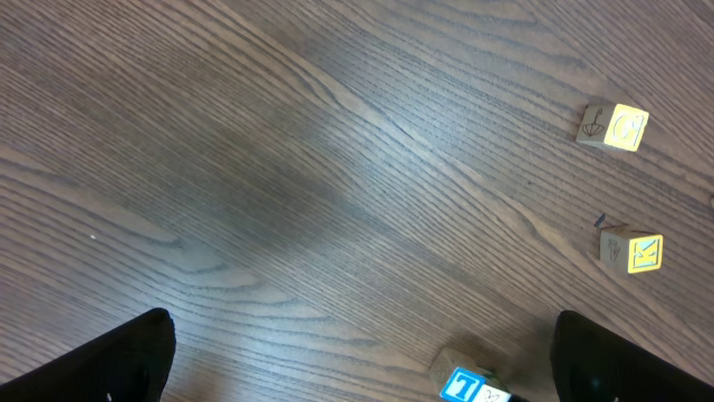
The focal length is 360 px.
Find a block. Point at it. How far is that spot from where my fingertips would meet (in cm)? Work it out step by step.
Where the fingertips would meet: pixel (355, 330), depth ≈ 9.5 cm
Block: pixel (610, 130), depth ≈ 26.7 cm
Forward = object depth - fingertip depth = 26.7 - 9.5 = 17.2 cm
Right of the fingertips ≈ 18.8 cm
Down from the fingertips ≈ -8.8 cm
Total distance = sqrt(forward^2 + right^2 + down^2) = sqrt(17.2^2 + 18.8^2 + (-8.8)^2) = 27.0 cm
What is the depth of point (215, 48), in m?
0.251
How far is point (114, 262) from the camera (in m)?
0.271
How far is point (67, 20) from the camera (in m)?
0.237
